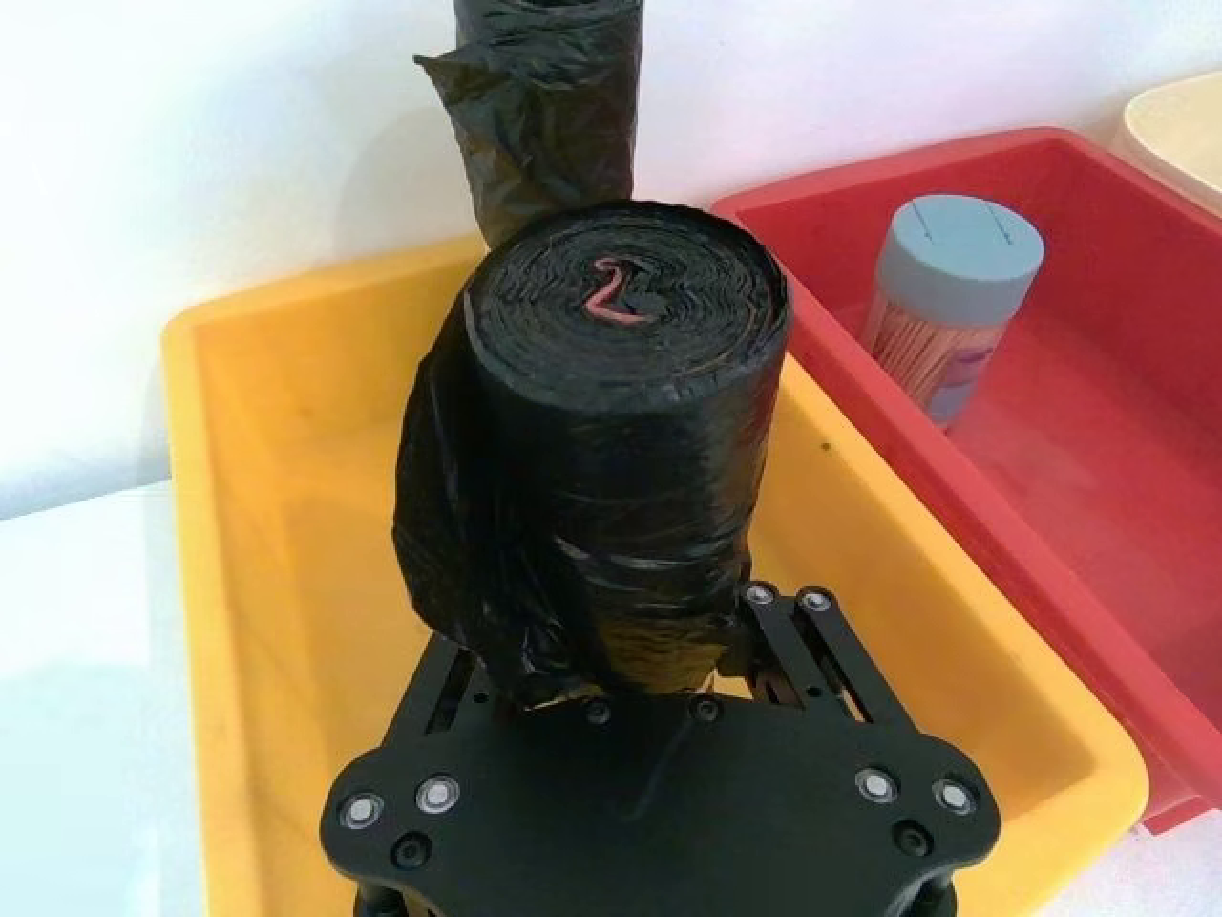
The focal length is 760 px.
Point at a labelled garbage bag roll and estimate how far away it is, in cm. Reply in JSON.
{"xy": [587, 421], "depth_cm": 8.4}
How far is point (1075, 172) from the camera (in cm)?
31.3
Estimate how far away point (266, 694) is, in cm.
17.9
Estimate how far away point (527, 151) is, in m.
0.177
